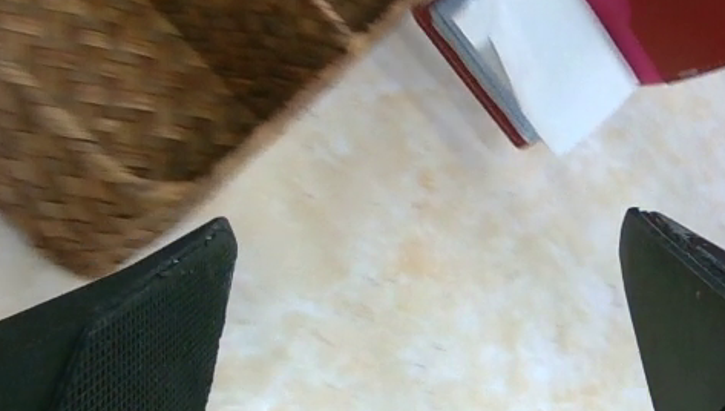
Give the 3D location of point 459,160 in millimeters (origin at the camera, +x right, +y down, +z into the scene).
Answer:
(57, -27, 385)

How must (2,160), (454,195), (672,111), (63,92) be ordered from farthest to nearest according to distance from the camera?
1. (672,111)
2. (454,195)
3. (63,92)
4. (2,160)

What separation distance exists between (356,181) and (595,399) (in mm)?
189

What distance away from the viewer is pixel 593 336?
0.397 metres

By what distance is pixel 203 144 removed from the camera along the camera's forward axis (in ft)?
0.972

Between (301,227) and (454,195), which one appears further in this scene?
(454,195)

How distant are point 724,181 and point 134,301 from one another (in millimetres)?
596

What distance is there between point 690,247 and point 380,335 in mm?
210

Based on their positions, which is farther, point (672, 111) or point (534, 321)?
point (672, 111)

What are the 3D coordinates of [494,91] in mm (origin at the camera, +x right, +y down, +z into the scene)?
(69, -59, 335)

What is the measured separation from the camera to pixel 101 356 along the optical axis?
91 millimetres

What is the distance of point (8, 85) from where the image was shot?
0.609ft

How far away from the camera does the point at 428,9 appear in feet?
1.067

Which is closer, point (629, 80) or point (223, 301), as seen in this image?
point (223, 301)

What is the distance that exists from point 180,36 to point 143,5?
2.0 cm

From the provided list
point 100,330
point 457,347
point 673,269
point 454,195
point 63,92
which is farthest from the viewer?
point 454,195

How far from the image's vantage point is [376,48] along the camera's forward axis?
37.8 cm

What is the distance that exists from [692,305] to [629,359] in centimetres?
32.8

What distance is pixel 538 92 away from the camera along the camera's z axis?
1.066 ft

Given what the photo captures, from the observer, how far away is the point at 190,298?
0.397 ft

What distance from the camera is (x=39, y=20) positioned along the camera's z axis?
27.3cm

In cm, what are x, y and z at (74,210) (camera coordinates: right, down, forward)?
(-8.6, 0.1, 21.0)

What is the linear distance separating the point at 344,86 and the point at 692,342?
26.8cm
